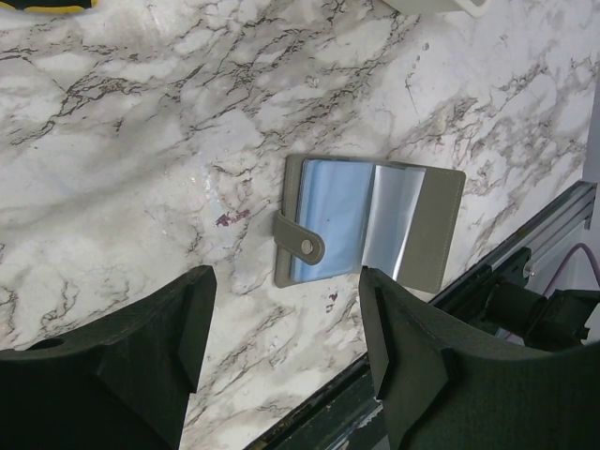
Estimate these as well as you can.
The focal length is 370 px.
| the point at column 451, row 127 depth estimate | 14.3 in |
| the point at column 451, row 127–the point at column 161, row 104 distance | 10.9 in |
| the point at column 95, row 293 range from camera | 8.5 in |
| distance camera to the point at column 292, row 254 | 10.3 in |
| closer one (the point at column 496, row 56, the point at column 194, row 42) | the point at column 194, row 42 |
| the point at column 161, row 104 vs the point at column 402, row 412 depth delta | 4.5 in |
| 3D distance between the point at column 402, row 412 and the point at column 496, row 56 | 15.7 in |
